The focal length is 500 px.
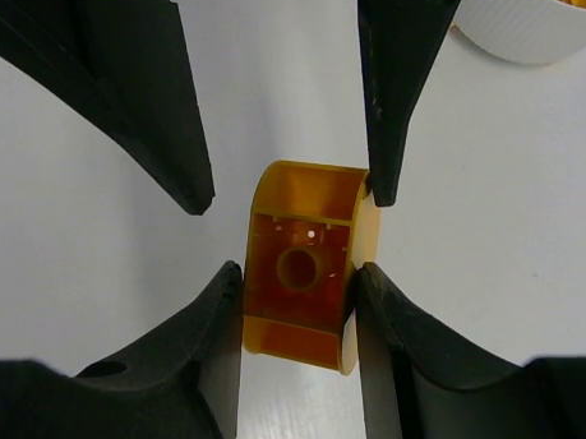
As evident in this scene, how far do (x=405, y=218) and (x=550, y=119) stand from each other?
0.505ft

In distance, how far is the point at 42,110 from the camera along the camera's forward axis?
354 millimetres

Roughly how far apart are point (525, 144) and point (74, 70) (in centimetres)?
36.8

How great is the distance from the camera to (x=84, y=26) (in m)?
0.101

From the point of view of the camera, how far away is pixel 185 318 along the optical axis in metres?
0.103

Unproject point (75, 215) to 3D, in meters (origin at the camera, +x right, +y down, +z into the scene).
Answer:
(-0.147, -0.003, 0.343)

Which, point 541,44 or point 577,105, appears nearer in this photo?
point 541,44

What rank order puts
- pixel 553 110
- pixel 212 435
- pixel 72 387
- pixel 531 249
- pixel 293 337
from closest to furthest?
pixel 72 387
pixel 212 435
pixel 293 337
pixel 531 249
pixel 553 110

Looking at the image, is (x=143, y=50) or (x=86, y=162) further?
(x=86, y=162)

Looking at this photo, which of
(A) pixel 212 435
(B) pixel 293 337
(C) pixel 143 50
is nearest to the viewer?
(A) pixel 212 435

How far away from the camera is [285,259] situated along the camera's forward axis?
0.148 metres

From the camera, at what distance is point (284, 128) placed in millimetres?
369

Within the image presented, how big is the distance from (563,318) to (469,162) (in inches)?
5.27

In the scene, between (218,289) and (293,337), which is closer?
(218,289)

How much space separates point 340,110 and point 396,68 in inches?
10.86

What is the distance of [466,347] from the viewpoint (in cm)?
8.6

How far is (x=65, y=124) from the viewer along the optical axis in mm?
354

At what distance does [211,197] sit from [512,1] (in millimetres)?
276

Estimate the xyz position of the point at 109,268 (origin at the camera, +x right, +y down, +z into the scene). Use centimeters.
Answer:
(-12.2, 3.2, 33.8)

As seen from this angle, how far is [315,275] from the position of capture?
14.6 centimetres

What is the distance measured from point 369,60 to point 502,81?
340mm

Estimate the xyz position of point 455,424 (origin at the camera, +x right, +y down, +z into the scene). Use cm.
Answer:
(1.7, 2.1, 5.3)

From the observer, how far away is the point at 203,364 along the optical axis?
0.084 metres
